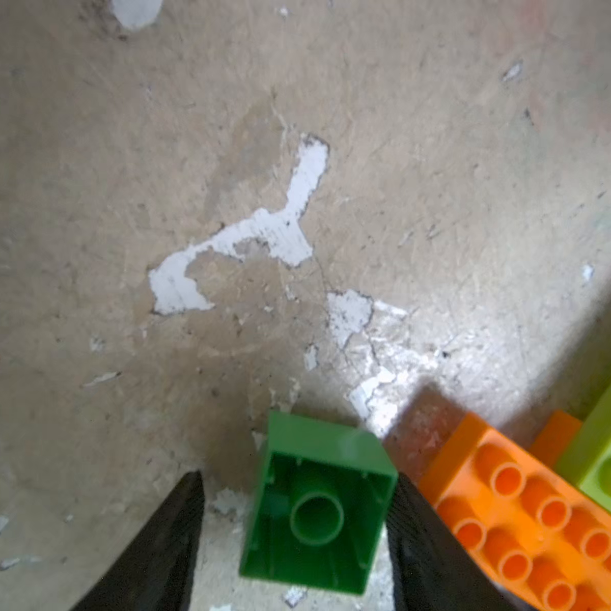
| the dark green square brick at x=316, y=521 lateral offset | Right 0.5 centimeters. |
